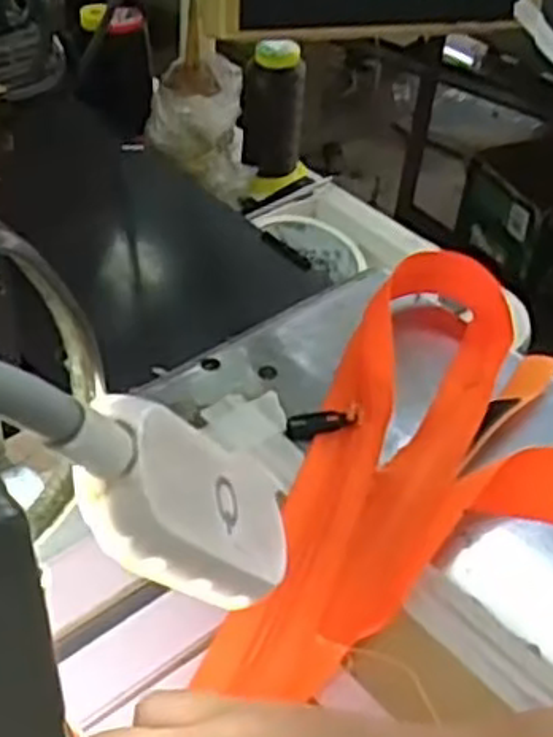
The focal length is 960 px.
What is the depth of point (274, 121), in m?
0.73
